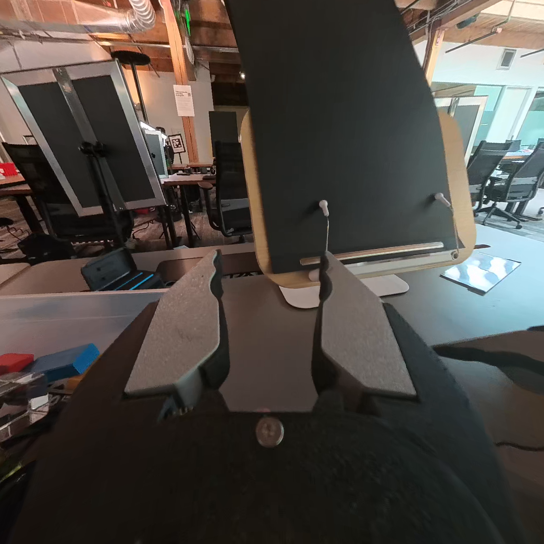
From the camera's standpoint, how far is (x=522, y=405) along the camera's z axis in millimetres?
222

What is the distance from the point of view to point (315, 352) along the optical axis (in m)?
0.073

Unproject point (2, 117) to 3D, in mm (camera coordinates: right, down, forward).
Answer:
(-5169, -2965, 4371)

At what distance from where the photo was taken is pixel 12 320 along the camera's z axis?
0.727 ft

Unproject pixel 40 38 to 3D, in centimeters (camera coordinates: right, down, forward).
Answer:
(-420.8, -423.9, 414.2)

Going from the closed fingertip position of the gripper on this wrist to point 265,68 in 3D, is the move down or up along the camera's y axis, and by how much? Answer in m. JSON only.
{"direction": "up", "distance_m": 0.246}

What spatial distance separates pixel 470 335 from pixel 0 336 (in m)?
0.540

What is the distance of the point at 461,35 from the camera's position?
181.62 inches

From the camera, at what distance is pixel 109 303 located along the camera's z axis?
22.2cm

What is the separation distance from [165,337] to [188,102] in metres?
5.129

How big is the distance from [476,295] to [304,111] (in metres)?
0.402

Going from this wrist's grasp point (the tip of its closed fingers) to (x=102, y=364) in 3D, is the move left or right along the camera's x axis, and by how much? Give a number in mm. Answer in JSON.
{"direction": "left", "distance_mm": 50}

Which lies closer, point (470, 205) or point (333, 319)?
point (333, 319)

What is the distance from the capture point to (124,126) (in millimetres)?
538

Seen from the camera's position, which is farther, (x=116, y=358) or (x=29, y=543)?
(x=116, y=358)

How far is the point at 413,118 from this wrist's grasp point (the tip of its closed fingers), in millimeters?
347

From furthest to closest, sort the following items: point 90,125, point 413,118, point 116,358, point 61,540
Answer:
point 90,125 → point 413,118 → point 116,358 → point 61,540

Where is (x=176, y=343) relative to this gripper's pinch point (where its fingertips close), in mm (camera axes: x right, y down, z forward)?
(-31, 38, -78)

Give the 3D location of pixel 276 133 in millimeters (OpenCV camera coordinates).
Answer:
(6, -172, 283)

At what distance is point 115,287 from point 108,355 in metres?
0.305

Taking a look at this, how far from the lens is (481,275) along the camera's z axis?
44.0cm

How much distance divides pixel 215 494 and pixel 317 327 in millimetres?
53

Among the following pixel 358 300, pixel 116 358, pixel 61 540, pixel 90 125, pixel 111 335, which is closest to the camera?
pixel 61 540

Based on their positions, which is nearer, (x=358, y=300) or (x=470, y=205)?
(x=358, y=300)

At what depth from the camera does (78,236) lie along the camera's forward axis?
5.886 feet

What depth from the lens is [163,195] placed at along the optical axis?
626 mm

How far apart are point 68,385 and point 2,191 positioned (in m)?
2.436
